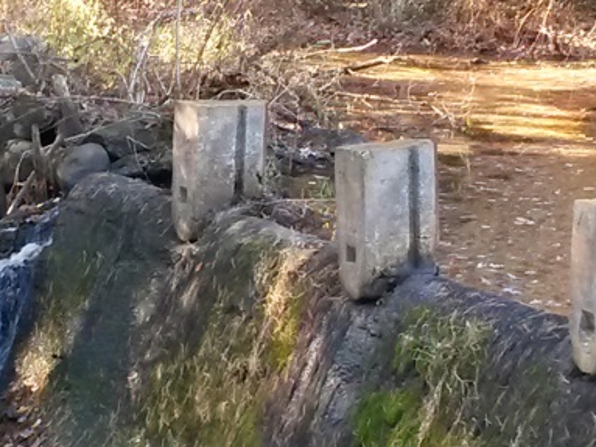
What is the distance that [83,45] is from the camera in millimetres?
9944

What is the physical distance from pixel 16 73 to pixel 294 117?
7.54ft

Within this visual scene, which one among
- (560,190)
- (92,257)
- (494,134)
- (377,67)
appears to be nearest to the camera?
(92,257)

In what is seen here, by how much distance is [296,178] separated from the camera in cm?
901

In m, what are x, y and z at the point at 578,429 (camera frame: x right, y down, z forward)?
(0.85, 0.62, 3.82)

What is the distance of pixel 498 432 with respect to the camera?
13.4 feet

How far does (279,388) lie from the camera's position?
5278mm

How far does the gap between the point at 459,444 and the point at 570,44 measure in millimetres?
15244

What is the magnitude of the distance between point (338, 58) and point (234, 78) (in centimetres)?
598

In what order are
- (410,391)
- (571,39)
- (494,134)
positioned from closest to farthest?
(410,391), (494,134), (571,39)

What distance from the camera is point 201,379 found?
19.1 feet

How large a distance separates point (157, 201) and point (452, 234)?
1.81 metres

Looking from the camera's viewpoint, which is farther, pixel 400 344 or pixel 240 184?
pixel 240 184

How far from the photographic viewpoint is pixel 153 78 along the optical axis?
9.26 m

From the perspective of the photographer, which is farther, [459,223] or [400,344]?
[459,223]

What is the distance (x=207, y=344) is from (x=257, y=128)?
1.07 metres

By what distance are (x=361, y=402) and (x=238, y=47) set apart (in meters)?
5.75

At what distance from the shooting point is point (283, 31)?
11.5 m

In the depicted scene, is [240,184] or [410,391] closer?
[410,391]

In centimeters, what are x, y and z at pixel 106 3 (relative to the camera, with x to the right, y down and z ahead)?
(-173, -199, 1112)

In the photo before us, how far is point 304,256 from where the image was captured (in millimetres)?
5312

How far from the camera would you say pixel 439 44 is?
62.3 feet

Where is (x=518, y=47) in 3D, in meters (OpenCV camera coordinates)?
(3.26, -2.60, 18.54)
